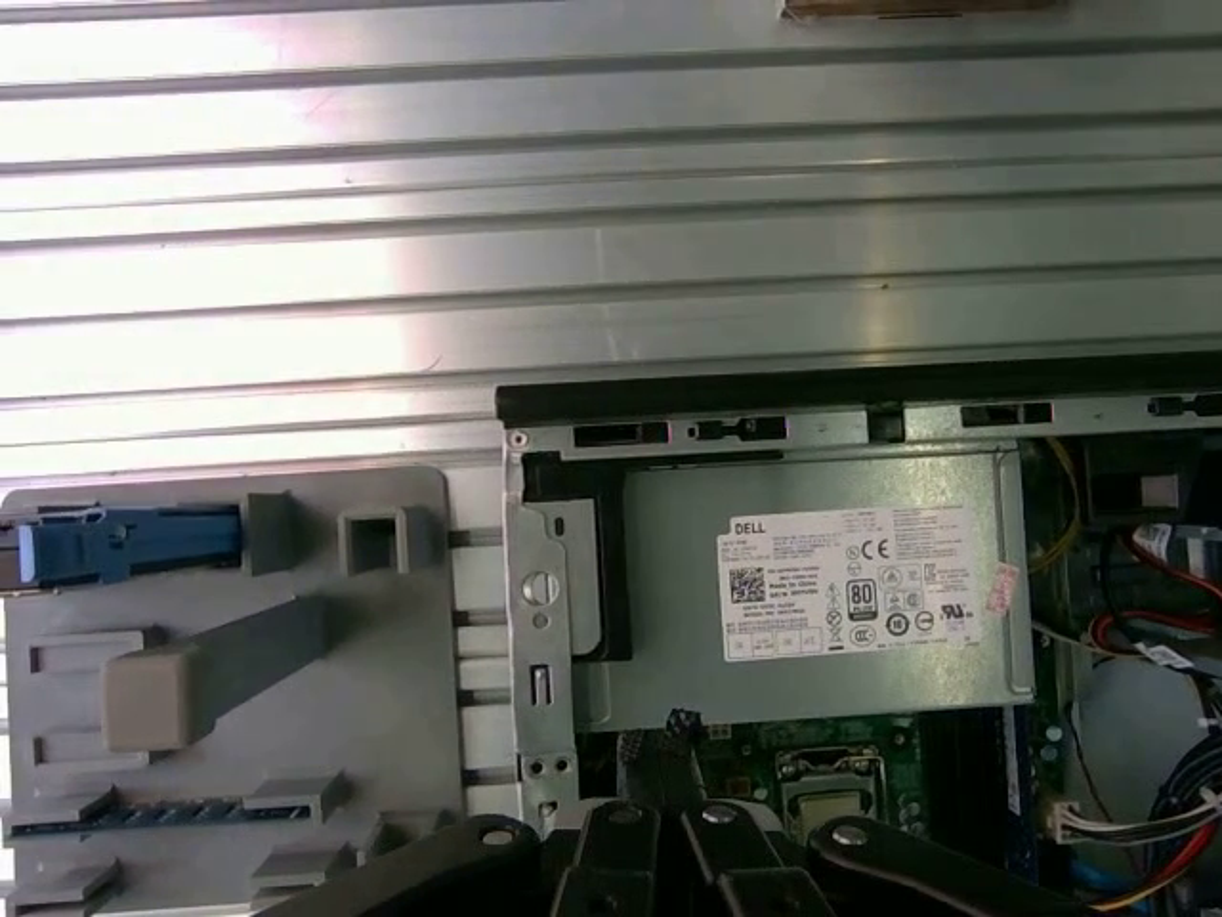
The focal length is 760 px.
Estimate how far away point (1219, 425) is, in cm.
21.8
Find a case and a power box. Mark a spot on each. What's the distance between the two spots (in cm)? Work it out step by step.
Case: pixel (764, 404), depth ~ 21.2 cm
Power box: pixel (823, 583), depth ~ 22.3 cm
Difference across the image ~ 5.6 cm
Depth difference = 22.3 - 21.2 = 1.1 cm
Distance = sqrt(difference across the image**2 + depth difference**2) = sqrt(5.6**2 + 1.1**2) = 5.7 cm
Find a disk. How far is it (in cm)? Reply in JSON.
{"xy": [113, 543], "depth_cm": 24.6}
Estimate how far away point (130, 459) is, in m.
0.375
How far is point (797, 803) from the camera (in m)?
0.355
